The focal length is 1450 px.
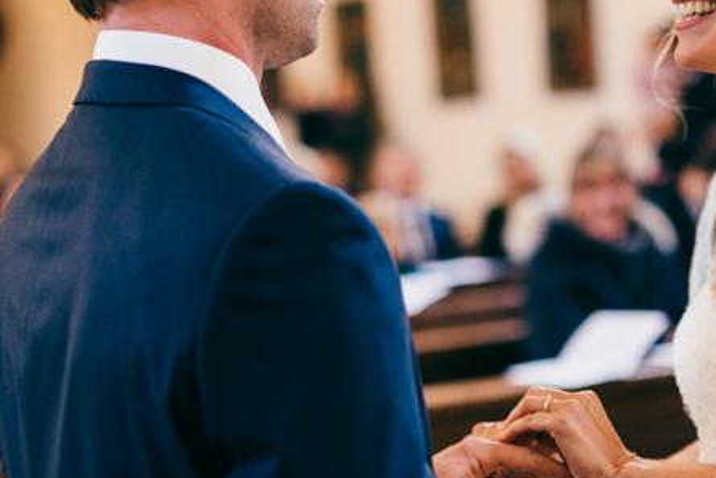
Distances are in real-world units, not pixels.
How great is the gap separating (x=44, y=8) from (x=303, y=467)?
48.5 ft

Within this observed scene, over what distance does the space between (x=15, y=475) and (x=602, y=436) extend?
2.18 ft

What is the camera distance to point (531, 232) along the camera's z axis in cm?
858

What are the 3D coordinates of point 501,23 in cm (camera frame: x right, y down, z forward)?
(106, -159, 1081)

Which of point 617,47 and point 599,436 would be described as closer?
point 599,436

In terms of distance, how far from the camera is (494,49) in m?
10.9

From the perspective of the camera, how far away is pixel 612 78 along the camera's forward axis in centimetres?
974

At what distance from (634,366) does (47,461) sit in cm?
242

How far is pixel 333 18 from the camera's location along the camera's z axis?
41.7ft

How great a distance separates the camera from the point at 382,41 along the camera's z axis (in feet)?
39.8

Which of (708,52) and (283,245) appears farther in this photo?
(708,52)

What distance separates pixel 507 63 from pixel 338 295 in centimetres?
980

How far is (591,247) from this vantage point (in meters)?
5.37

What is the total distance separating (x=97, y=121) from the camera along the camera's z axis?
1.30 m

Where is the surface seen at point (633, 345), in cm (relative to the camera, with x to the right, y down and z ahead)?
(67, 26, 350)

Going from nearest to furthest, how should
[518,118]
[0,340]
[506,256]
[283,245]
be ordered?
[283,245] → [0,340] → [506,256] → [518,118]

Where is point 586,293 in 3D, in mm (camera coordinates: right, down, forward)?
(846, 202, 5330)

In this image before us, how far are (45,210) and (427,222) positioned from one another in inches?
329

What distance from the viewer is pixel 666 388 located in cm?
337

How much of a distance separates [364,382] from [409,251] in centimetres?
813

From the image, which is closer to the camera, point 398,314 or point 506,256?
point 398,314

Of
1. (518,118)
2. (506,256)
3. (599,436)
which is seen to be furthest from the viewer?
(518,118)

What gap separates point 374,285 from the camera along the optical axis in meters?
1.18
